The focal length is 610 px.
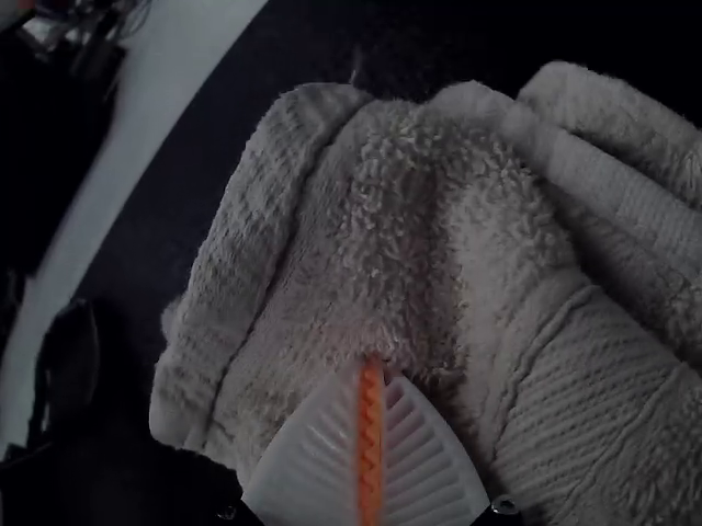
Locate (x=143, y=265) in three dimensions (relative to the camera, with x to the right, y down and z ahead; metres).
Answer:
(-0.126, -0.005, 0.335)

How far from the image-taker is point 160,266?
0.312 meters

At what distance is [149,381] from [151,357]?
0.042 feet

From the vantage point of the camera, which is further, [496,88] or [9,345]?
[9,345]

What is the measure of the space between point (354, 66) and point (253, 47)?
12.6 centimetres

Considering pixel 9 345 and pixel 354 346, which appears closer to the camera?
pixel 354 346

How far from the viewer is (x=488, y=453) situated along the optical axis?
11.0 cm

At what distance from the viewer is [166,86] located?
512mm

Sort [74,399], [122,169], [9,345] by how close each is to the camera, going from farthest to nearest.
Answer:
[9,345] > [122,169] > [74,399]

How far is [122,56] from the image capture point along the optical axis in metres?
0.856

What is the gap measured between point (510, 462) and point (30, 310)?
749 millimetres

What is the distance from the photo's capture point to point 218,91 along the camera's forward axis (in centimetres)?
34.8

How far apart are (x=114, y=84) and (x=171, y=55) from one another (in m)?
0.288

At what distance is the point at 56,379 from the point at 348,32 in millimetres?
332

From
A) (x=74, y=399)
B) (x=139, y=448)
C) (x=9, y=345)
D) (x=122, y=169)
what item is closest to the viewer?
(x=139, y=448)

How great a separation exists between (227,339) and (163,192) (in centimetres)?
23.0

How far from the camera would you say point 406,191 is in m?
0.130

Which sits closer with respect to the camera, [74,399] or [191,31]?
[74,399]

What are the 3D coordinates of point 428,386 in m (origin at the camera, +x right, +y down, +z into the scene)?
(0.015, 0.024, 0.128)

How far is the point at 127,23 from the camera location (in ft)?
3.254

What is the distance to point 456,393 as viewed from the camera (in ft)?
0.402

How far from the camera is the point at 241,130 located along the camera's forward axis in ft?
0.961

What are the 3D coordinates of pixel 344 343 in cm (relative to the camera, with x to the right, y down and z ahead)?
(-0.3, 1.5, 13.4)
